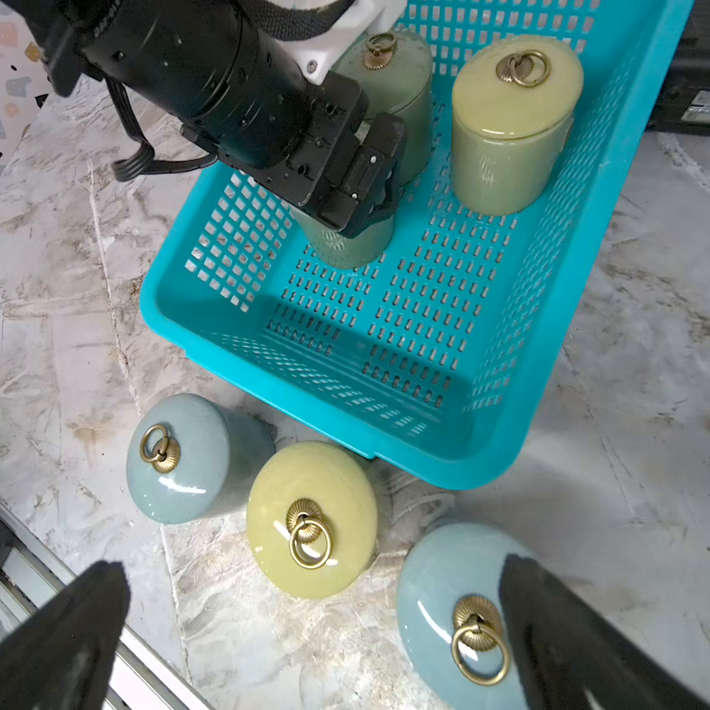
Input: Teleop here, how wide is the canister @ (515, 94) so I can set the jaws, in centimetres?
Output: About 7.6 cm
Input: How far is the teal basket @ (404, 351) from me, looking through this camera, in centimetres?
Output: About 32.5 cm
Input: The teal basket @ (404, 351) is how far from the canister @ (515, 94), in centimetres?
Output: About 17.6 cm
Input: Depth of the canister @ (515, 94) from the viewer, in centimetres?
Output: About 25.2 cm
